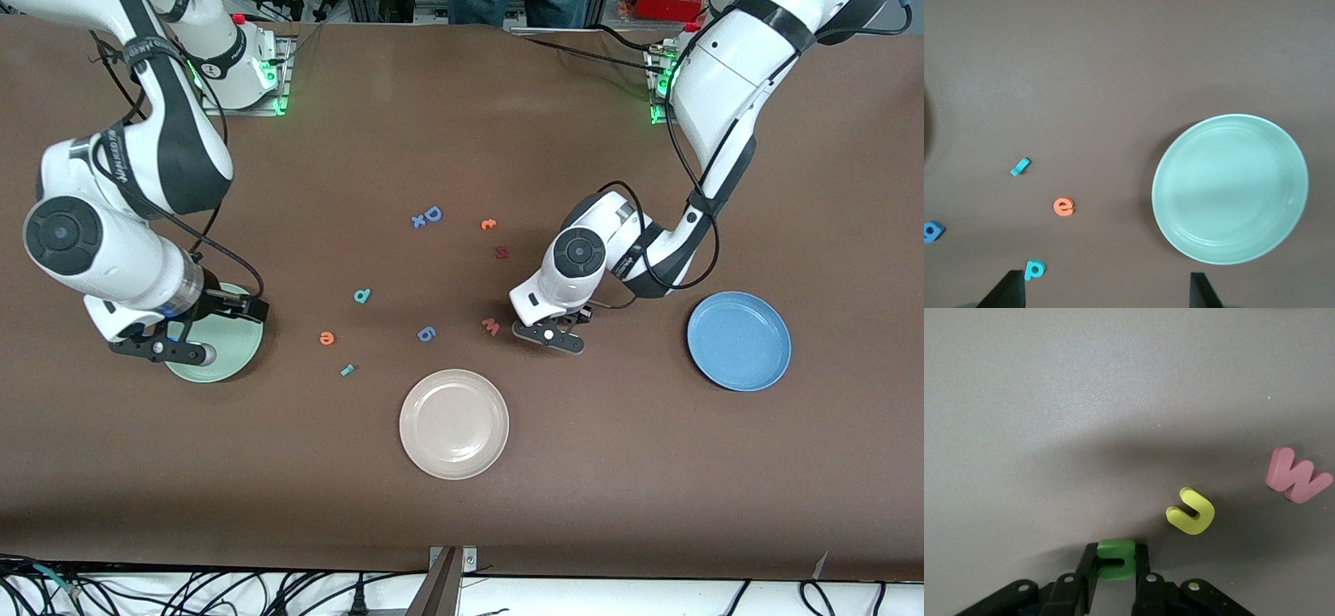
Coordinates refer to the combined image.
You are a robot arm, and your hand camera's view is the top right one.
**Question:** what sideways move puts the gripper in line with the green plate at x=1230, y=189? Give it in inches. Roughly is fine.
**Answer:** Maybe 6 in to the right.

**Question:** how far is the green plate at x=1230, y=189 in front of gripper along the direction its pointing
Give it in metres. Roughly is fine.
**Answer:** Around 0.21 m forward.

